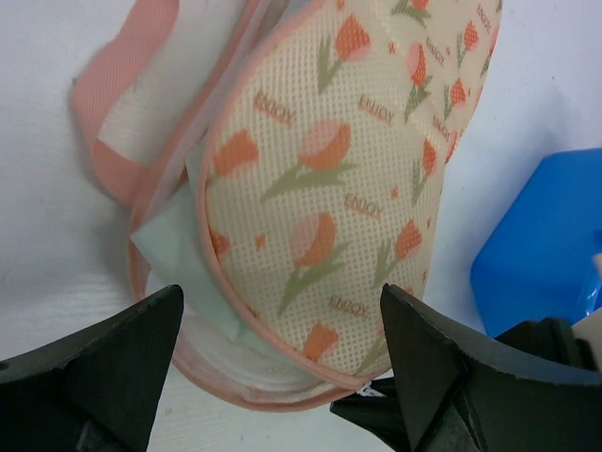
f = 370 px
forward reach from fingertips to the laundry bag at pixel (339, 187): 5.0 cm
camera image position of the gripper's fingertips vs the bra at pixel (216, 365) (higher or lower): Higher
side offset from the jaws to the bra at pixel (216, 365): 3.9 cm left
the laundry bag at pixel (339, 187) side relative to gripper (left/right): Right
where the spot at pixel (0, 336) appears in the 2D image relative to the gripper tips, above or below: Below
